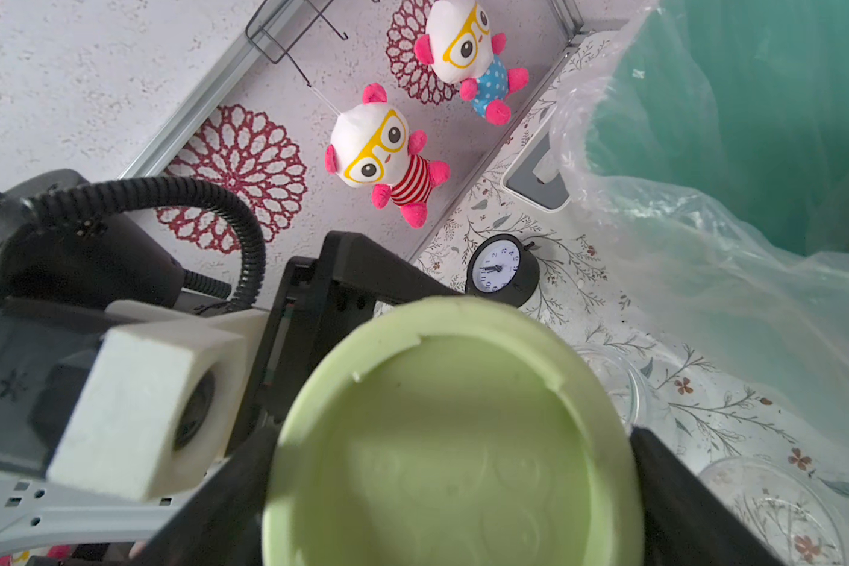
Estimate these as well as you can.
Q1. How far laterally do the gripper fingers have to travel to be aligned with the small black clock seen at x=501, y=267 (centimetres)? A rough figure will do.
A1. 6 cm right

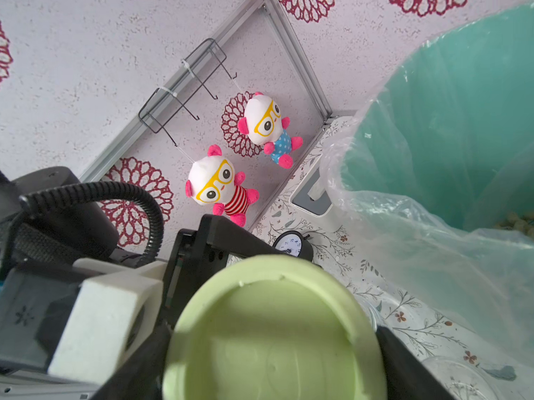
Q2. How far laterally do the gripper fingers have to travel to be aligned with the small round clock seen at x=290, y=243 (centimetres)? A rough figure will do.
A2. 4 cm right

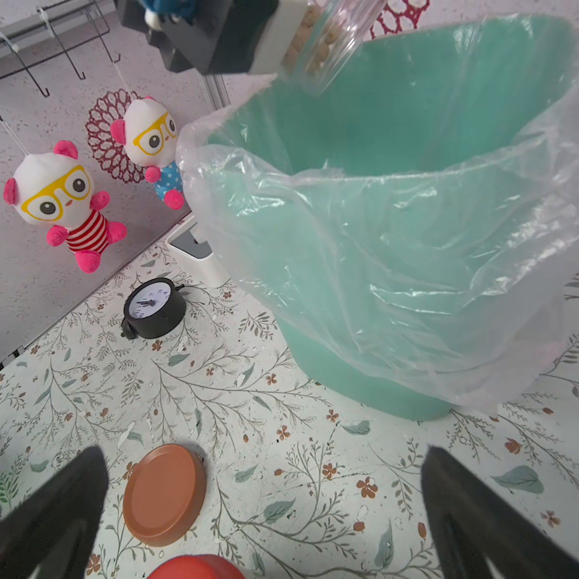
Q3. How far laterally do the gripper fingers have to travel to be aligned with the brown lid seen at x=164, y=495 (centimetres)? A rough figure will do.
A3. 10 cm left

